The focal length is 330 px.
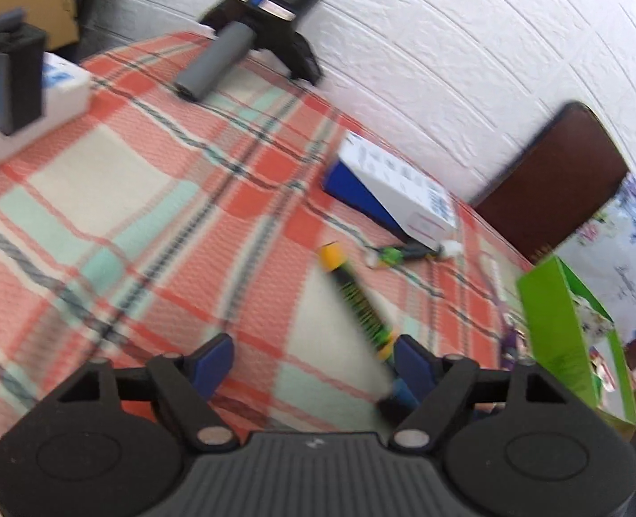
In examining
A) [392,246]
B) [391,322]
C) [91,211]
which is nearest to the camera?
[91,211]

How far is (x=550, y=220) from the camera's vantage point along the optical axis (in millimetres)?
437

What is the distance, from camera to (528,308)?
35.5 cm

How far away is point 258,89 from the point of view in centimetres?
32.2

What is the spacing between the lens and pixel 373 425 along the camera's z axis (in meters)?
0.173

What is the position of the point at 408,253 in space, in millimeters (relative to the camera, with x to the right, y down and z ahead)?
(74, -5, 267)

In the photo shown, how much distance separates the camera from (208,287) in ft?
0.565

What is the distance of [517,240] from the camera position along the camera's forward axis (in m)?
0.480

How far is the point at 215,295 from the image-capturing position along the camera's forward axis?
0.171 meters

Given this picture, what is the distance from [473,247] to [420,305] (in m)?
0.170

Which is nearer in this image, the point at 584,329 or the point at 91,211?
the point at 91,211

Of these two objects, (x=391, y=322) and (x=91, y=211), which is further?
(x=391, y=322)

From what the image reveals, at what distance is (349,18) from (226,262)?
35.3cm

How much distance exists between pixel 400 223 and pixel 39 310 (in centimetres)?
26.1

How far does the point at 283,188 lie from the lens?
24.2 cm

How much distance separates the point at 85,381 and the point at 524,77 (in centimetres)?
50.7

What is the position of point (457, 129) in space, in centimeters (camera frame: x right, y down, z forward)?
(19.3, -17.9, 41.1)

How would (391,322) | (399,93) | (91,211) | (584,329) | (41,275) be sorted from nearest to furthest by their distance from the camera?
(41,275), (91,211), (391,322), (584,329), (399,93)

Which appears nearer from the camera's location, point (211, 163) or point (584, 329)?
point (211, 163)

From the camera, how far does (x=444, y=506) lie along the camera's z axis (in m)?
0.042

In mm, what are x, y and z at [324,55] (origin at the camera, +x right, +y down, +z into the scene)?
(9, -267, 383)

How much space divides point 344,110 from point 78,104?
0.343m

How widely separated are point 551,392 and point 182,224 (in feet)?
0.637
